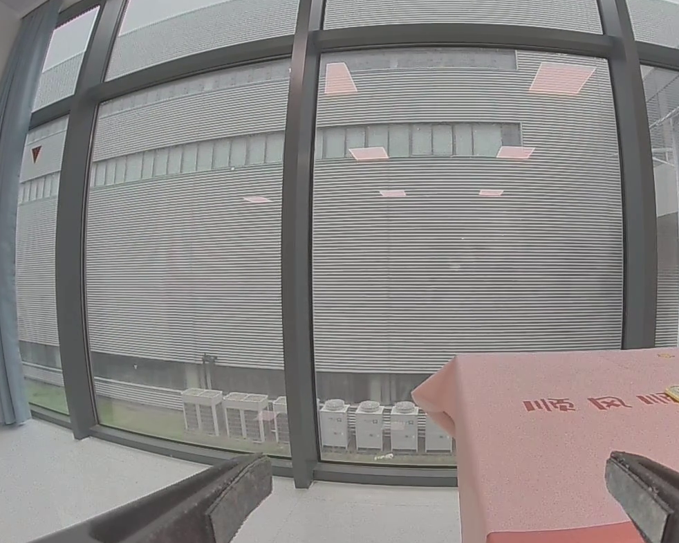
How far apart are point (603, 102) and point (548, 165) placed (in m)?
0.45

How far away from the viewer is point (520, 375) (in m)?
0.54

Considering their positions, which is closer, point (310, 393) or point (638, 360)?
point (638, 360)

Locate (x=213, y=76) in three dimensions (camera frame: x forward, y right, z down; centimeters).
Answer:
(176.4, -68.7, -99.8)

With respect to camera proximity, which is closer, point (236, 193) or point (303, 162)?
point (303, 162)

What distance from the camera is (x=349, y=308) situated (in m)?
1.60

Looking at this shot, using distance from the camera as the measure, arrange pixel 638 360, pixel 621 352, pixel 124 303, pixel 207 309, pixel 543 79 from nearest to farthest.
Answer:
pixel 638 360 < pixel 621 352 < pixel 543 79 < pixel 207 309 < pixel 124 303

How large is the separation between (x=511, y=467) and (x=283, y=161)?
1462mm

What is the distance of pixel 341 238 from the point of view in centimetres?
161.0

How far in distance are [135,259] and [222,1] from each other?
145.8 cm

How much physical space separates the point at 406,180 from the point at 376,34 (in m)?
0.70

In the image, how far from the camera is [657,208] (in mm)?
1187

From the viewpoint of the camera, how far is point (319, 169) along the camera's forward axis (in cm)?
163.8

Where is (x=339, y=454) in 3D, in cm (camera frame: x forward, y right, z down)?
(158.5, -2.5, 84.5)

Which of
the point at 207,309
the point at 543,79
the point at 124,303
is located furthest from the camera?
the point at 124,303

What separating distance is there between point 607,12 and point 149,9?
8.366 feet

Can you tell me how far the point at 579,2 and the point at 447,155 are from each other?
1.12 meters

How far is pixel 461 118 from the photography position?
1.47 meters

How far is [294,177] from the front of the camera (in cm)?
151.2

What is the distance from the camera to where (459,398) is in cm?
49.4

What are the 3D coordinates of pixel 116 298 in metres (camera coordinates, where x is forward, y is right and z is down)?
(1.921, -1.245, 0.139)

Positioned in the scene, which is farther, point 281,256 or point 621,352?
point 281,256

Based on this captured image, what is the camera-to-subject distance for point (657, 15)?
1.15 metres
